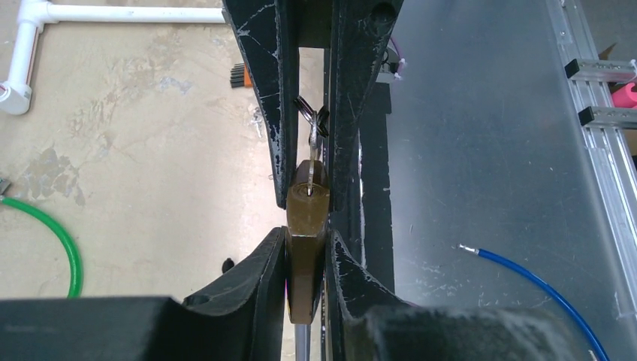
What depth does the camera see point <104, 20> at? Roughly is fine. 0.58 m
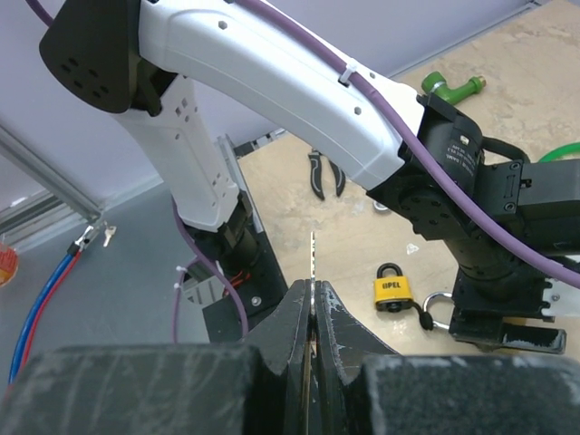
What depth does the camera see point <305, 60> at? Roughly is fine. 0.24 m
